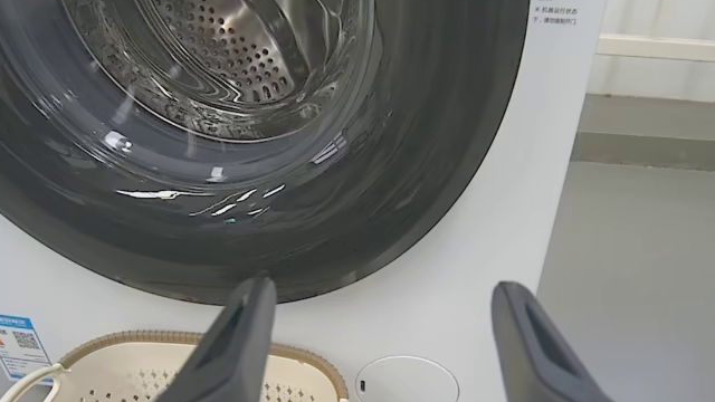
Query: From pixel <180, 267>, how far is pixel <54, 126> in cm? Reply in plain English.
Result: Pixel <54, 126> lies at a distance from pixel <180, 267> of about 15.0 cm.
Query: Tell me if pixel <671, 115> is nearer to the camera than 50 cm. Yes or no?
Result: No
Query: Please determine how far apart pixel <671, 115> and pixel <368, 231> are. I need it in cm. Reply in plain English.
Result: Between pixel <671, 115> and pixel <368, 231>, the distance is 114.5 cm.
